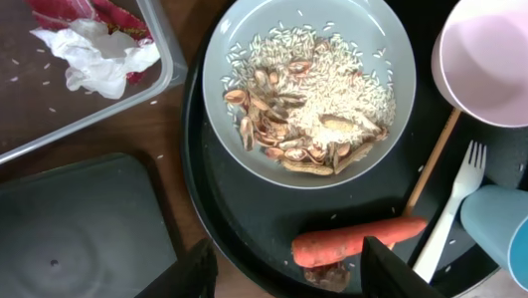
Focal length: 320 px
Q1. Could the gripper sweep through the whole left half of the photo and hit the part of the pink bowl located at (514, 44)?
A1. no

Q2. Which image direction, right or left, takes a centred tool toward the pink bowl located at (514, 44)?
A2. right

